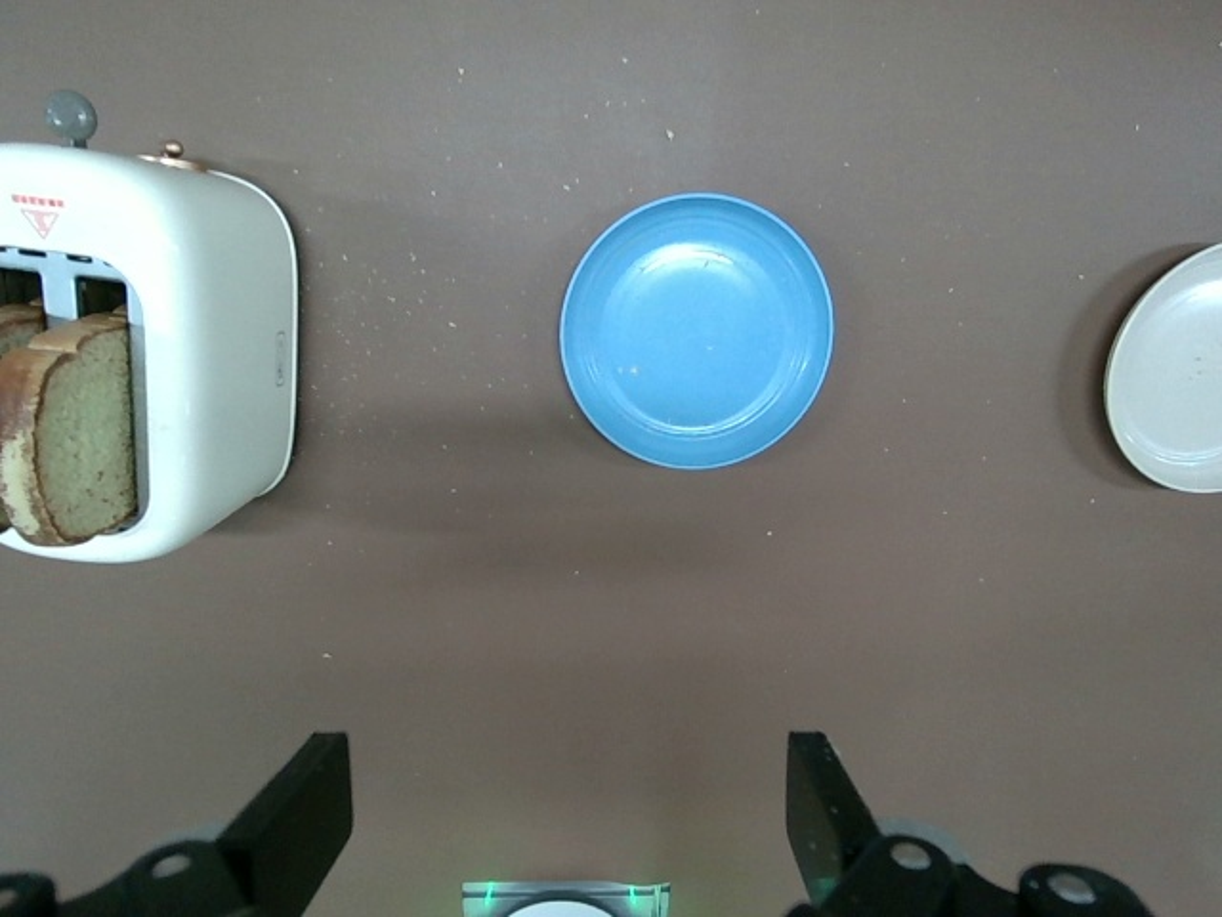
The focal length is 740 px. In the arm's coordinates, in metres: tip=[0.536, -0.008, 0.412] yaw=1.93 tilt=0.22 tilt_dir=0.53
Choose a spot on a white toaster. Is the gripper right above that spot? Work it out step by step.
White toaster: pixel (180, 239)
Where the gripper would land: (582, 391)
Gap right in the picture ~ -0.205 m
Gap up in the picture ~ 0.111 m
Picture right, in the arm's axes = (cos(yaw), sin(yaw)) = (cos(1.93), sin(1.93)) = (-0.352, 0.936)
Picture up, in the arm's axes = (-sin(yaw), cos(yaw)) = (-0.936, -0.352)
Move = gap right * picture right + gap up * picture up = -0.205 * (-0.352, 0.936) + 0.111 * (-0.936, -0.352) = (-0.032, -0.231) m
New position = tip + move = (0.536, -0.008) + (-0.032, -0.231) = (0.504, -0.239) m
Distance to move = sqrt((-0.032)**2 + (-0.231)**2) = 0.233 m
Lined up (within 0.02 m)? 0.233 >= 0.02, so no
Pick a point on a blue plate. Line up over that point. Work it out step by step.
Blue plate: pixel (697, 304)
Where the gripper would land: (582, 391)
Gap right in the picture ~ 0.087 m
Gap up in the picture ~ 0.059 m
Picture right, in the arm's axes = (cos(yaw), sin(yaw)) = (cos(1.93), sin(1.93)) = (-0.352, 0.936)
Picture up, in the arm's axes = (-sin(yaw), cos(yaw)) = (-0.936, -0.352)
Move = gap right * picture right + gap up * picture up = 0.087 * (-0.352, 0.936) + 0.059 * (-0.936, -0.352) = (-0.086, 0.061) m
New position = tip + move = (0.536, -0.008) + (-0.086, 0.061) = (0.450, 0.053) m
Distance to move = sqrt((-0.086)**2 + 0.061**2) = 0.105 m
Lined up before the move (within 0.02 m)? 0.105 >= 0.02, so no
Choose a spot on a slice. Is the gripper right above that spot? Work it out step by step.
Slice: pixel (65, 386)
Where the gripper would land: (582, 391)
Gap right in the picture ~ -0.238 m
Gap up in the picture ~ 0.047 m
Picture right, in the arm's axes = (cos(yaw), sin(yaw)) = (cos(1.93), sin(1.93)) = (-0.352, 0.936)
Picture up, in the arm's axes = (-sin(yaw), cos(yaw)) = (-0.936, -0.352)
Move = gap right * picture right + gap up * picture up = -0.238 * (-0.352, 0.936) + 0.047 * (-0.936, -0.352) = (0.040, -0.239) m
New position = tip + move = (0.536, -0.008) + (0.040, -0.239) = (0.576, -0.247) m
Distance to move = sqrt(0.040**2 + (-0.239)**2) = 0.242 m
Lined up (within 0.02 m)? 0.242 >= 0.02, so no
